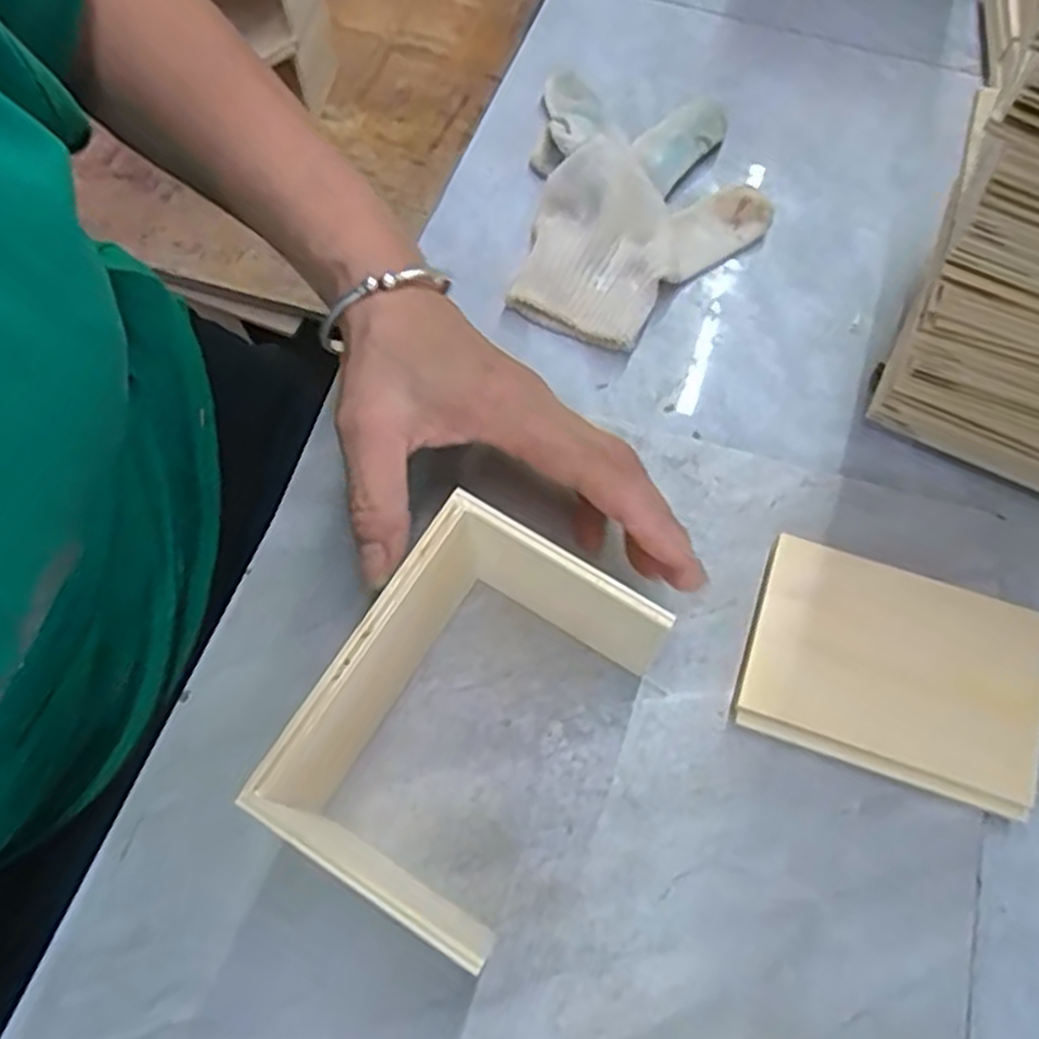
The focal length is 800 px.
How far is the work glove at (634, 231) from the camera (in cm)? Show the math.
Edges: (676, 108), (626, 351)
True size ≈ 12.5 cm
Size in the image = √((676 - 626)² + (351 - 108)²) = 248 px
Depth = focal length · true size / size in the image = 800 · 12.5 / 248 = 40.3 cm
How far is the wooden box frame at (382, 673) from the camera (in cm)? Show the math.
Edges: (559, 547), (352, 889)
True size ≈ 13.8 cm
Size in the image = √((559 - 352)² + (889 - 547)²) = 400 px
Depth = focal length · true size / size in the image = 800 · 13.8 / 400 = 27.6 cm
